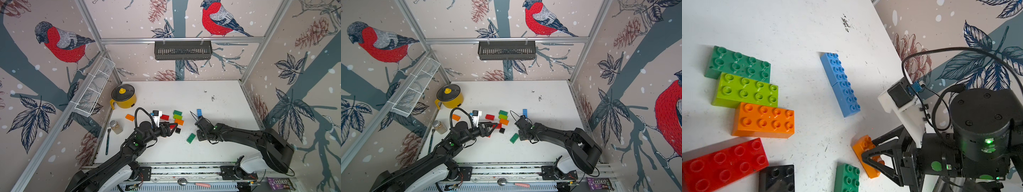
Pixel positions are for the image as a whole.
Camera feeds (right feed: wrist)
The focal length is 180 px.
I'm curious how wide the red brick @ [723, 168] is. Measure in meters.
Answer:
0.031 m.
